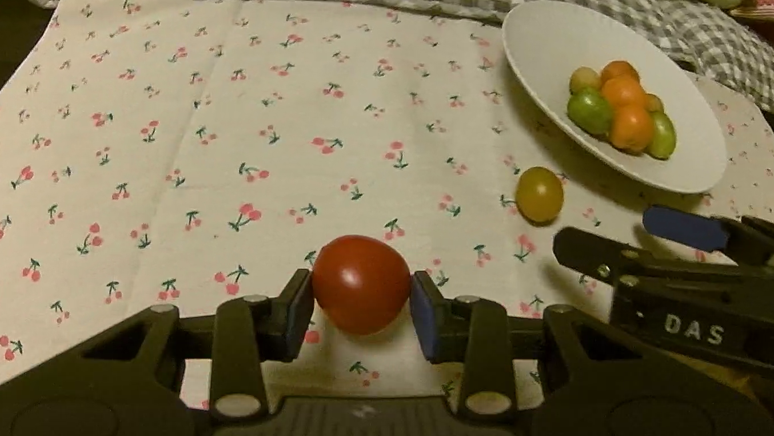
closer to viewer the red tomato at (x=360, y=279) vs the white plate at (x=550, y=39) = The red tomato.
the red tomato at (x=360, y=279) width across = 0.036 m.
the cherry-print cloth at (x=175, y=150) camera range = 0.234 m.
